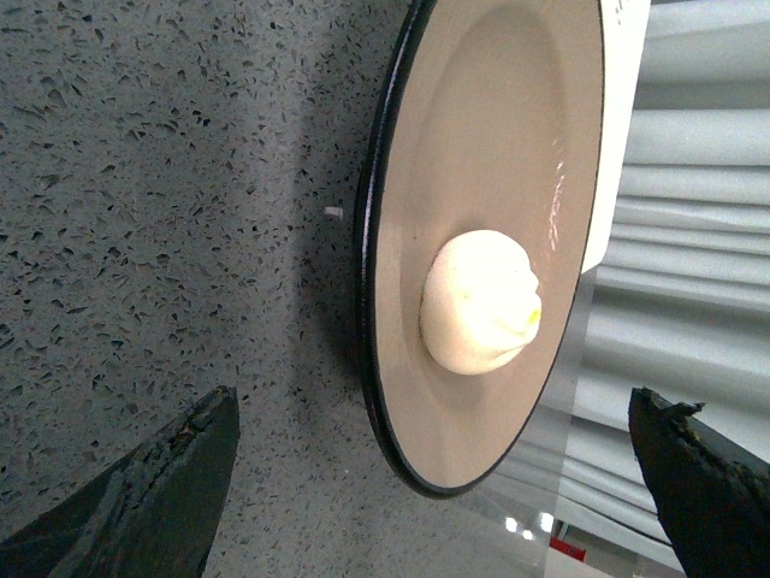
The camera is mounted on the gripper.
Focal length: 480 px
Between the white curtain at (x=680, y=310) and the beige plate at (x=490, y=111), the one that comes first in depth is the beige plate.
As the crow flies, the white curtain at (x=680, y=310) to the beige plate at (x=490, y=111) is 50.6 cm.
